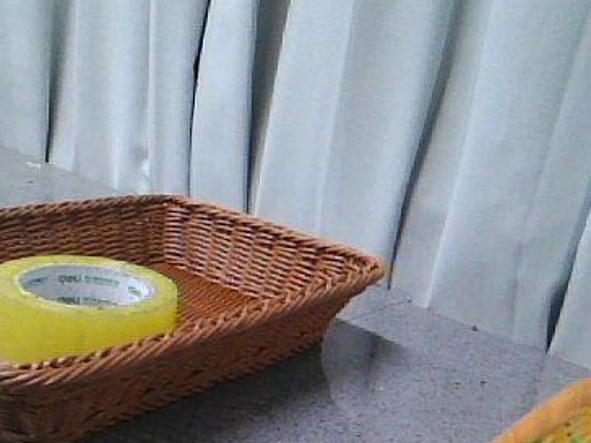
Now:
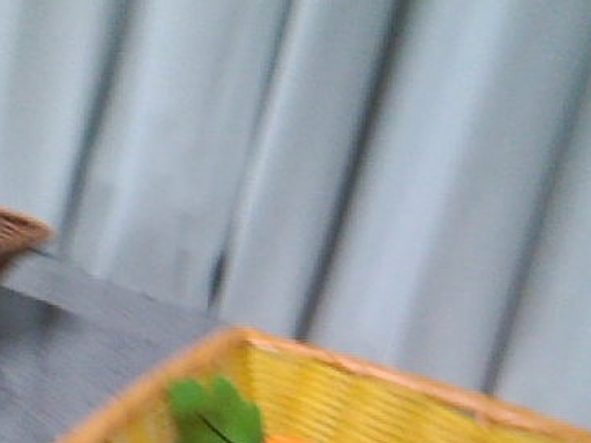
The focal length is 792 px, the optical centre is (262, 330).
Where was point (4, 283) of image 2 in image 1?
[337, 315]
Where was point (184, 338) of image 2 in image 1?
[514, 375]
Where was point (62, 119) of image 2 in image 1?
[391, 150]
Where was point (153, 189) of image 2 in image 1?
[483, 217]
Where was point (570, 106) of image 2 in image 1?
out of view
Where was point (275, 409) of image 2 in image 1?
out of view
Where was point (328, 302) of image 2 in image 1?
out of view
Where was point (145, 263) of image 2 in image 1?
[471, 293]
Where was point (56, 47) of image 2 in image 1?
[388, 81]
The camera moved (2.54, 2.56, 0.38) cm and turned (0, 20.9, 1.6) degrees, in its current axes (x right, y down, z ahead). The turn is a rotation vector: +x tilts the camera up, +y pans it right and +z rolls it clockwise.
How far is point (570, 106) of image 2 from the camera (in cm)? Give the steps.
Same point in image 1: out of view, so can't triangulate
Estimated depth ≈ 59.1 cm
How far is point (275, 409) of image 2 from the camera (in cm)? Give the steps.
Same point in image 1: out of view, so can't triangulate
Estimated depth ≈ 45.2 cm
